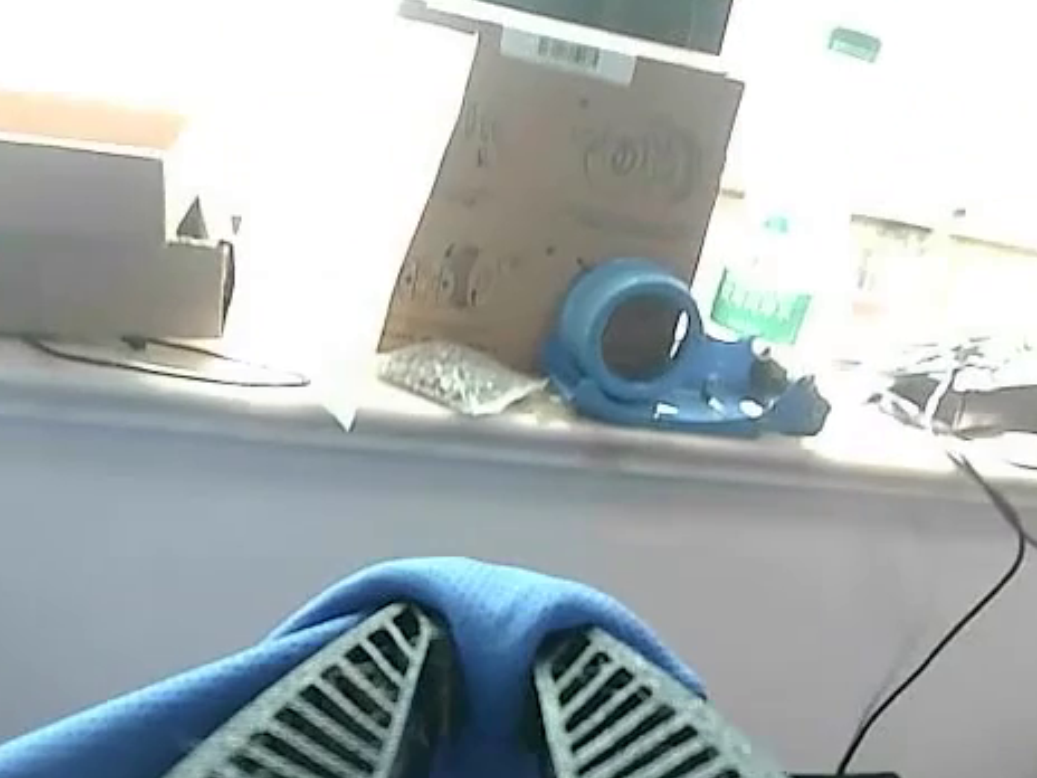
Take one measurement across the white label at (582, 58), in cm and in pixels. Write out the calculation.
Real size ≈ 7.8 cm
Opposite edges: (501, 39), (633, 71)
Apparent size = √((633 − 501)² + (71 − 39)²) = 136 px
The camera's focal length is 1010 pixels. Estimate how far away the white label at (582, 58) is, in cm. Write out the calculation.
Distance from the camera = focal length × real size / apparent size = 1010 × 7.8 / 136 = 57.9 cm
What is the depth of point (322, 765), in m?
0.10
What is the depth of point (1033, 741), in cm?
77.7
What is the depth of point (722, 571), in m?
0.64
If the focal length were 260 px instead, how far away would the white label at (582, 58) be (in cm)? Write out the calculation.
Distance from the camera = focal length × real size / apparent size = 260 × 7.8 / 136 = 14.9 cm
